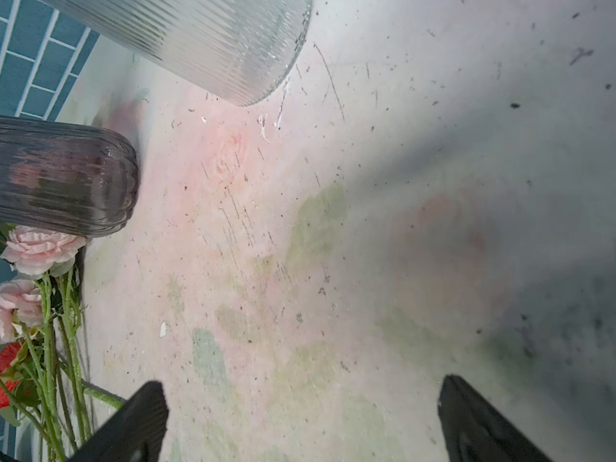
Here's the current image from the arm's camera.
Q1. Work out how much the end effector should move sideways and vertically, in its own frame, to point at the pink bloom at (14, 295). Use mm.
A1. left 336 millimeters; down 173 millimeters

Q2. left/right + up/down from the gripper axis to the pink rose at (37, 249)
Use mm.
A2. left 284 millimeters; down 110 millimeters

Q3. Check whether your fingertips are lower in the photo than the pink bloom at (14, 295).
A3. yes

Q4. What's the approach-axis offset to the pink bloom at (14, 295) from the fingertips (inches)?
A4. 9.2 inches

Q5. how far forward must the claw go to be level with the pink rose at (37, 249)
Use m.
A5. 0.231 meters

